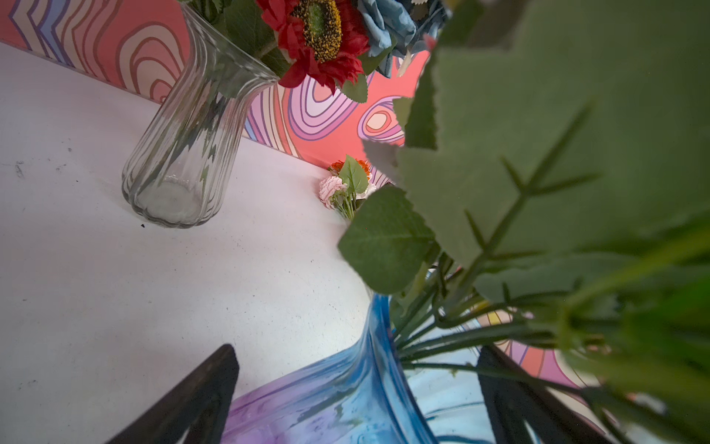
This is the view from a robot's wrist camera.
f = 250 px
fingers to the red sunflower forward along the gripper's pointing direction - 0.15 m.
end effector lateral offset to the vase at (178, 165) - 0.19 m to the left.
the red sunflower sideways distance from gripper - 0.03 m to the left.
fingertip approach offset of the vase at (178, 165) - 0.20 m.
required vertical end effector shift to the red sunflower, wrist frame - 0.12 m up.
